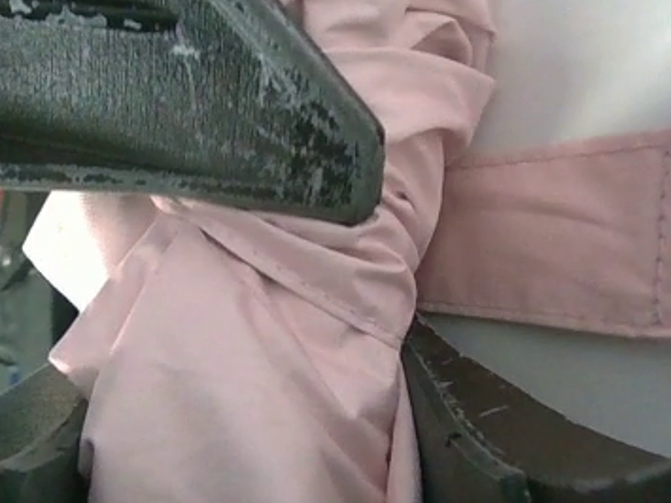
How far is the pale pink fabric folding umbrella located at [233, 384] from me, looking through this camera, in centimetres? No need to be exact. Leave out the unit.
10
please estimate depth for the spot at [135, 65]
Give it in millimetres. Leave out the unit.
105
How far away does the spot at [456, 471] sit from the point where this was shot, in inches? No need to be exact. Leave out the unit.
3
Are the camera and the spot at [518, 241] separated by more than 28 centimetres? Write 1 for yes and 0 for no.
0
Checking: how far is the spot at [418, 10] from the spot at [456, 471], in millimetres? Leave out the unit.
80
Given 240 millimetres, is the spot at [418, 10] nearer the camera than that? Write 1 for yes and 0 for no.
1
